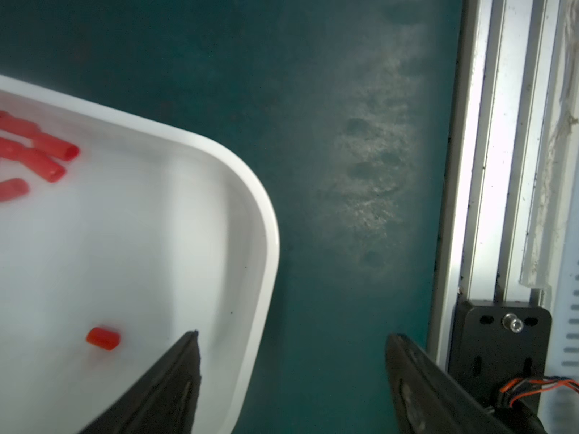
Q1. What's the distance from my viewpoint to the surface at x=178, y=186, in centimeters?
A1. 17.1

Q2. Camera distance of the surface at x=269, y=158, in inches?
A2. 6.8

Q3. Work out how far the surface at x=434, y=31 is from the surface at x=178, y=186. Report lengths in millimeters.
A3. 208

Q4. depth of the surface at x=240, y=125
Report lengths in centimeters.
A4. 17.0

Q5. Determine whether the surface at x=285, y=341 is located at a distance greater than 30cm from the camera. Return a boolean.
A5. False

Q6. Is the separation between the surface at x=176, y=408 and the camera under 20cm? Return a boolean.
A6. True

